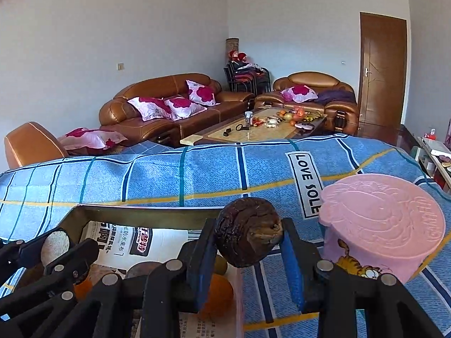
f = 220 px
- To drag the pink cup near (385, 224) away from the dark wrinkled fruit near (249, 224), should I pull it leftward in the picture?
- No.
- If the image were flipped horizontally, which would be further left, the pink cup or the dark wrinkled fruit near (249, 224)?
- The pink cup.
